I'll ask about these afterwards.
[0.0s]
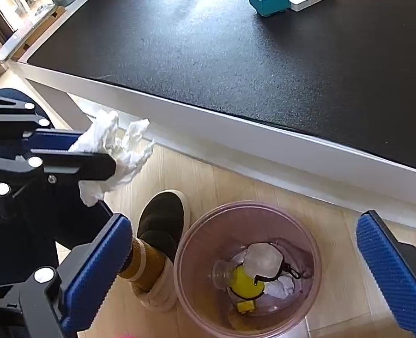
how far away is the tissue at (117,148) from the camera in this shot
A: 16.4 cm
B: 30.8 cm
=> A: 16.4 cm
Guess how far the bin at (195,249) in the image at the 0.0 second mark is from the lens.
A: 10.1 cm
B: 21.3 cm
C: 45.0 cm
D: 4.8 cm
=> C: 45.0 cm
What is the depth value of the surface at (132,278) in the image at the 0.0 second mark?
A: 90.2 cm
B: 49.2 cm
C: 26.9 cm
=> B: 49.2 cm
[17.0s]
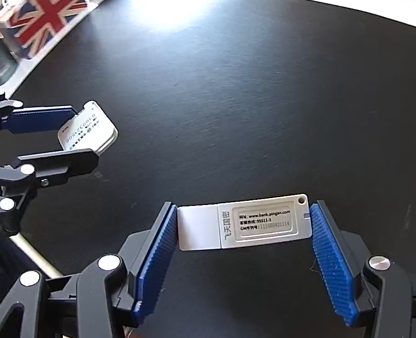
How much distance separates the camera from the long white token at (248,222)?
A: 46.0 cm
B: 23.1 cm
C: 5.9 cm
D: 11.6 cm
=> D: 11.6 cm
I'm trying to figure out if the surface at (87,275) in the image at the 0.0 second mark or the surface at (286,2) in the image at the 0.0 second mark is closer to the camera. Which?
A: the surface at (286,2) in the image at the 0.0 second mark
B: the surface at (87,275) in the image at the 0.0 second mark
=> B: the surface at (87,275) in the image at the 0.0 second mark
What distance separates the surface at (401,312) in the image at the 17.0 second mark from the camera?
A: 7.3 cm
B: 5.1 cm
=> B: 5.1 cm
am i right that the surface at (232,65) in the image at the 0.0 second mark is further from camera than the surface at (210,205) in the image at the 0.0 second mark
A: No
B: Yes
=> A: No
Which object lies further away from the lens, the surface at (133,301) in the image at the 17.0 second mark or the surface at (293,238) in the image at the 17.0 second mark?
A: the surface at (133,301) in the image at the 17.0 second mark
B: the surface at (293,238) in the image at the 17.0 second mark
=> B: the surface at (293,238) in the image at the 17.0 second mark
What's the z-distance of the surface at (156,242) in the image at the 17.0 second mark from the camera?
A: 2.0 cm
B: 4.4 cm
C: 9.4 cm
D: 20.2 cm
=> C: 9.4 cm
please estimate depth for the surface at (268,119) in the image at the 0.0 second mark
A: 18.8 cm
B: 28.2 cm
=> A: 18.8 cm
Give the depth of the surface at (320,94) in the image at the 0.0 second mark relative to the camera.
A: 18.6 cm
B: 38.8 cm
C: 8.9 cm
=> A: 18.6 cm
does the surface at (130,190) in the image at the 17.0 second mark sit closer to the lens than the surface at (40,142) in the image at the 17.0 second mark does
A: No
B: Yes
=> B: Yes
